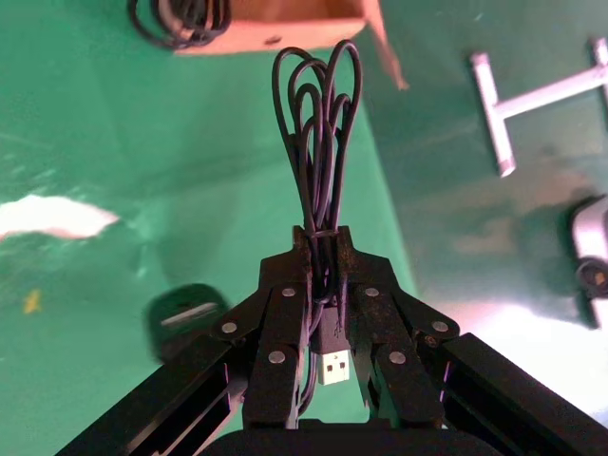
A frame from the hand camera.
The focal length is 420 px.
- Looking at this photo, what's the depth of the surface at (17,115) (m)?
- The surface at (17,115) sits about 0.298 m away.
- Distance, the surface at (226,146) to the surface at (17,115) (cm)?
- I'd say 16.1 cm.
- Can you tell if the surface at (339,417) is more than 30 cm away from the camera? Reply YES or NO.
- YES
